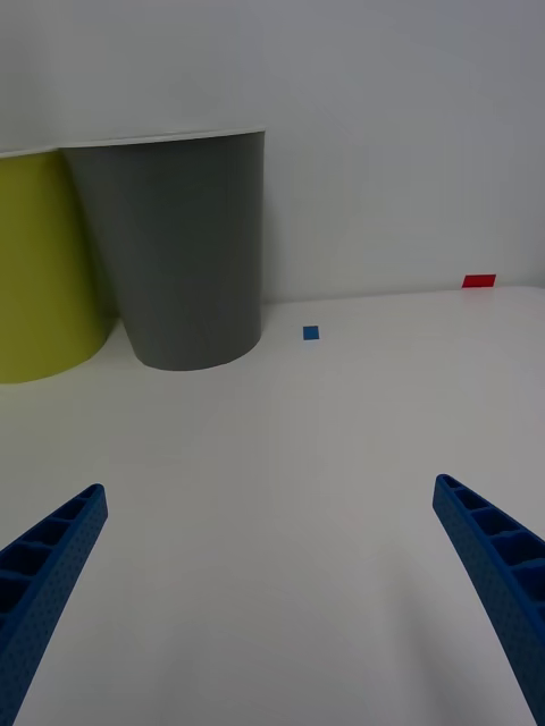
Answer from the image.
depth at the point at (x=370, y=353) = 49.9 cm
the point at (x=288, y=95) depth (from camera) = 52.1 cm
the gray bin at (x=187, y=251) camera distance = 43.9 cm
